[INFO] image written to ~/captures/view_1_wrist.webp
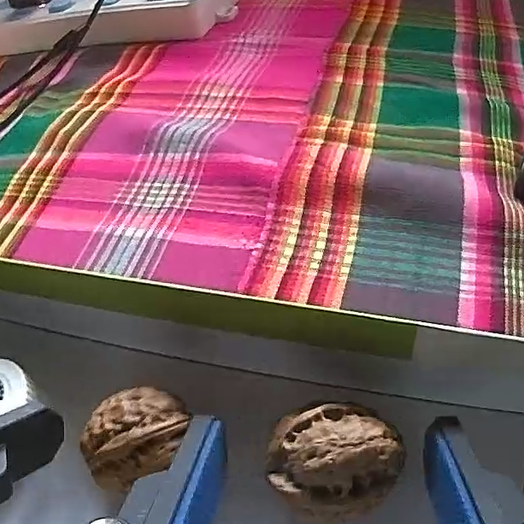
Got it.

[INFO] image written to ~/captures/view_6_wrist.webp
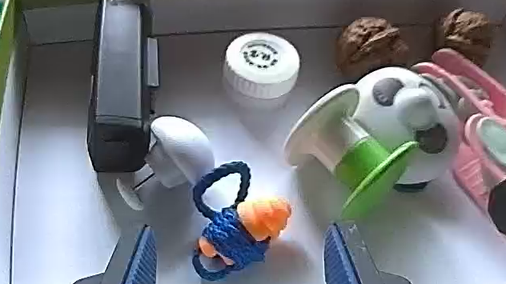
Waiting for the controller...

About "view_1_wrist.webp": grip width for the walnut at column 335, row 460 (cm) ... 3.0
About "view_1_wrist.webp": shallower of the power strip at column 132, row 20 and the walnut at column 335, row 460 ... walnut
